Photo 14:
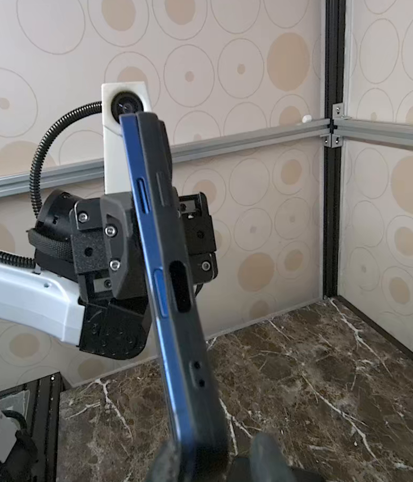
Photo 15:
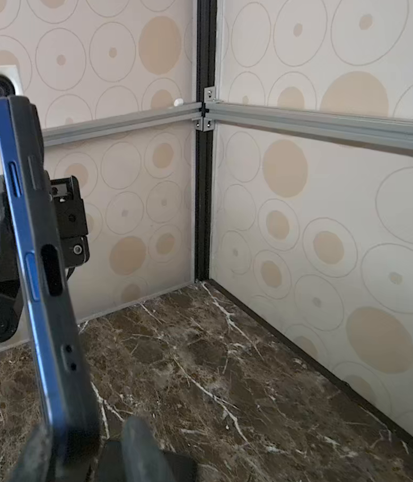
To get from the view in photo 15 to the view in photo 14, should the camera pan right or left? left
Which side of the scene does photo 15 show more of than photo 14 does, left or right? right
